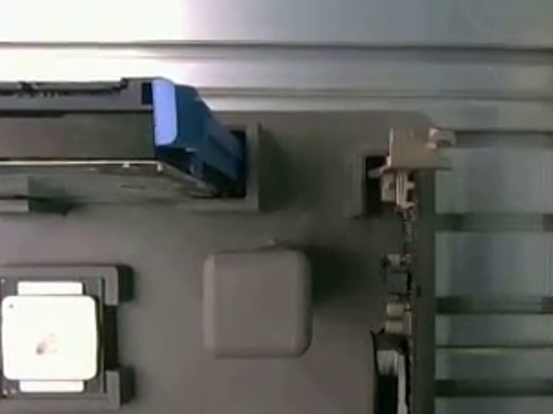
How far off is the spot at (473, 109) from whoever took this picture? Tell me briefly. The spot at (473, 109) sits 13.2 in from the camera.
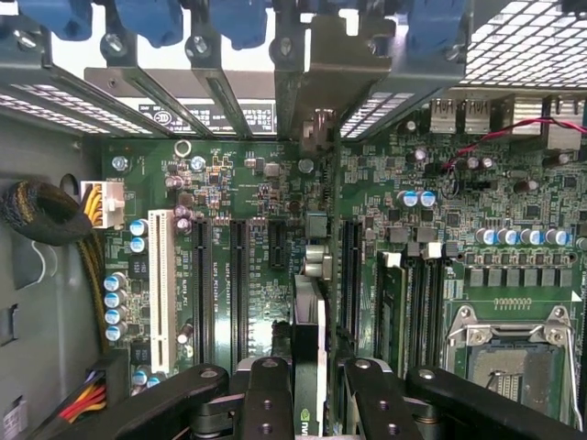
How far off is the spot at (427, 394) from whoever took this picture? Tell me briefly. The spot at (427, 394) sits 3.7 in from the camera.
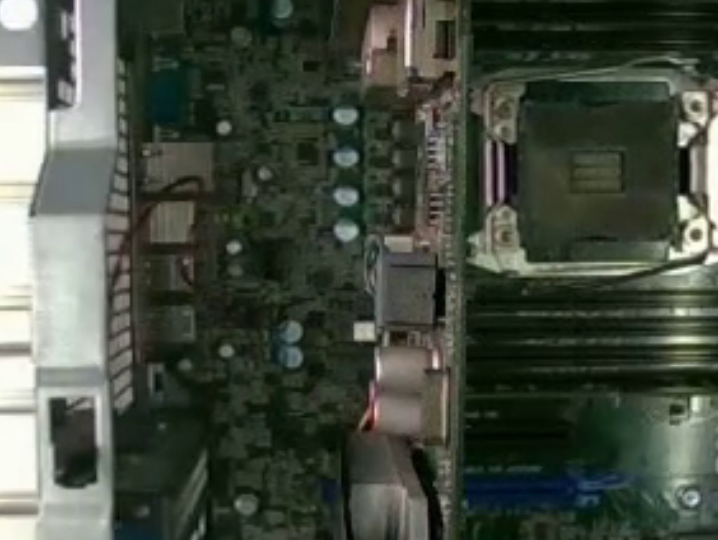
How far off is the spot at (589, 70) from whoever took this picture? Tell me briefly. The spot at (589, 70) sits 14.4 in from the camera.
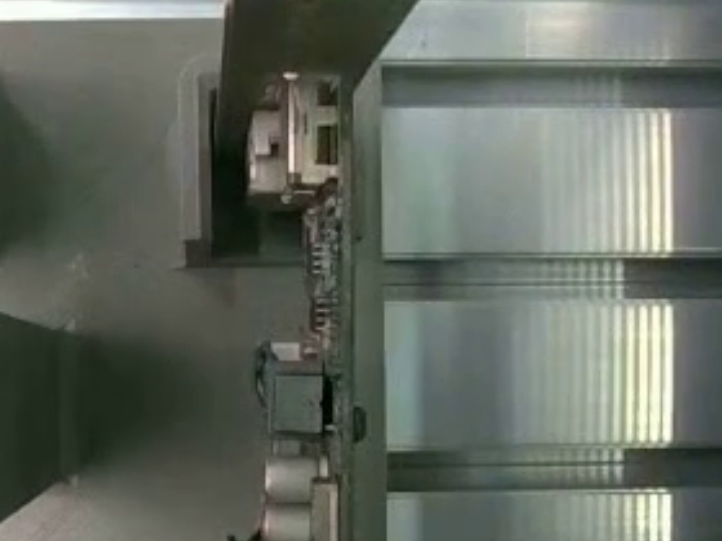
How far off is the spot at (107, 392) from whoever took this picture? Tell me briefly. The spot at (107, 392) sits 7.8 in from the camera.
